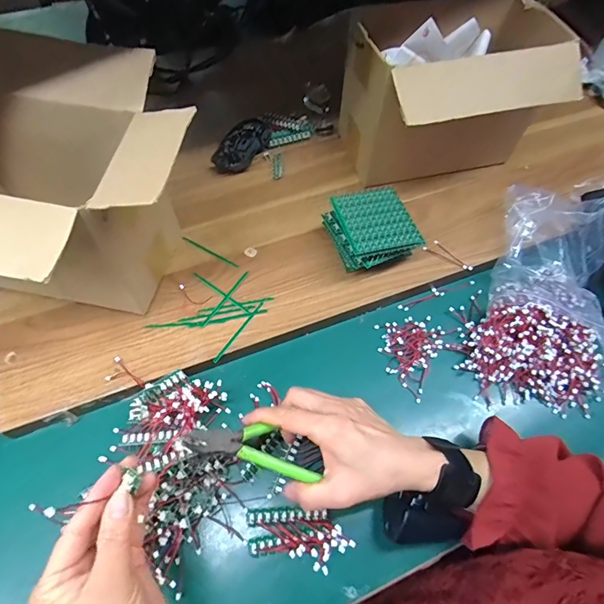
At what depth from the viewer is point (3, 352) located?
421 millimetres

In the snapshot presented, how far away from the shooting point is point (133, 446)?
38.1 cm

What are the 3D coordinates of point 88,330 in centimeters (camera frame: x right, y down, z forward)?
(-23.7, 3.2, 43.4)

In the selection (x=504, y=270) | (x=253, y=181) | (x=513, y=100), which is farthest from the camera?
(x=513, y=100)

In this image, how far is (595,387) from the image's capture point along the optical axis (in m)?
0.42

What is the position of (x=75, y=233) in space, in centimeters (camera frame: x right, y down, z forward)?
(-18.9, -5.7, 32.6)

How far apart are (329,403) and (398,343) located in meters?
0.15

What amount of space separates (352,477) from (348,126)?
0.46 metres

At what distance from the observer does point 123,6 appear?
73.1 cm

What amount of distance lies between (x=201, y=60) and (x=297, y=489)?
677mm

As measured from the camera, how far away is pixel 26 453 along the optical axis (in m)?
0.40

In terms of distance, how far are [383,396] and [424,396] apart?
4.5cm

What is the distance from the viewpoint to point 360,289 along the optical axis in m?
0.47

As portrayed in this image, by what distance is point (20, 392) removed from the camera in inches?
15.71

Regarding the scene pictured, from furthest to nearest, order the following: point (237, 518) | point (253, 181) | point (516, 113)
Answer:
1. point (253, 181)
2. point (516, 113)
3. point (237, 518)

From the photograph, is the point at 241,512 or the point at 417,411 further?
the point at 417,411

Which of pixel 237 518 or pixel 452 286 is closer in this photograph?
pixel 237 518

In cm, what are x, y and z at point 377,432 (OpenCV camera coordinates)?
(6.2, 10.8, 32.3)

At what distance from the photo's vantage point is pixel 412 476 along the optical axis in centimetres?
31.0

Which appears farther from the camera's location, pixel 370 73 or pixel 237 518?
pixel 370 73

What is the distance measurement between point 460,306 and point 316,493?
0.29 m

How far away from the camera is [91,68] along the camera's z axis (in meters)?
0.37

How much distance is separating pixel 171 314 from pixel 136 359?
0.06 m
